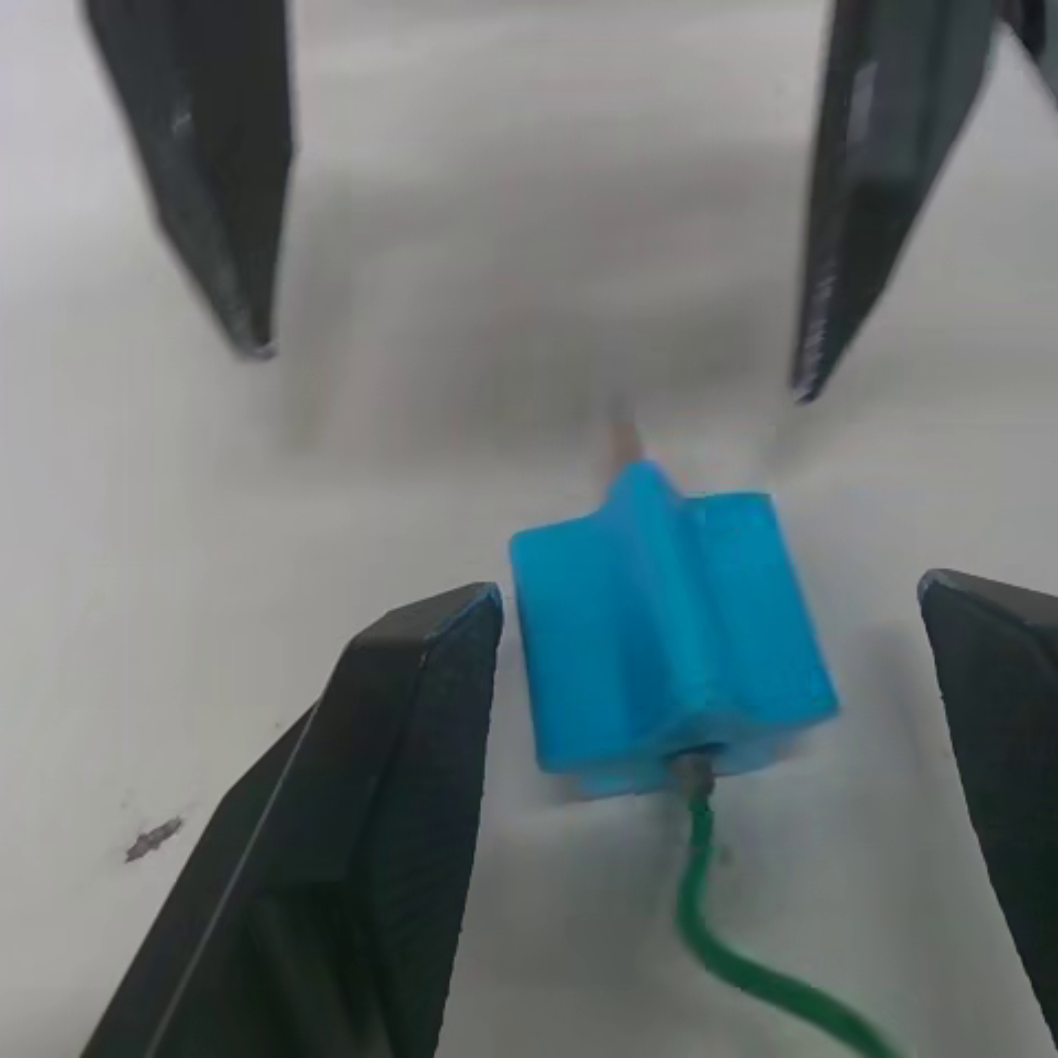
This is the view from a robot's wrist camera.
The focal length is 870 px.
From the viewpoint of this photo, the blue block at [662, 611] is 3.6 in away.
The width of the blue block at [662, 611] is 1.3 in.
